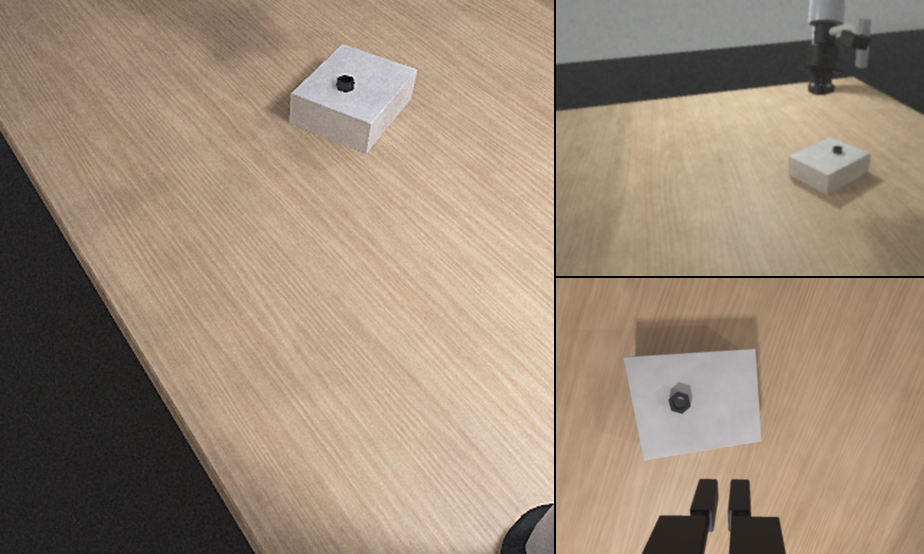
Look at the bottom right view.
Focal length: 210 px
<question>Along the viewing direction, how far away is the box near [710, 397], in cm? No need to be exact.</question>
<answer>Around 22 cm.</answer>
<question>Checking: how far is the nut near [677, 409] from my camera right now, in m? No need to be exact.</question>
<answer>Around 0.20 m.</answer>
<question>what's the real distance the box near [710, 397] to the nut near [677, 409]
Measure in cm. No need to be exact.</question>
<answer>Around 4 cm.</answer>
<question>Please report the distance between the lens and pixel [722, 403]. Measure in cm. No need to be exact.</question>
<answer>Around 22 cm.</answer>
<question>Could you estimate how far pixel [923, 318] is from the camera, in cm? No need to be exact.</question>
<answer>Around 31 cm.</answer>
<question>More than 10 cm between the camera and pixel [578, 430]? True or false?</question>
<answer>True.</answer>
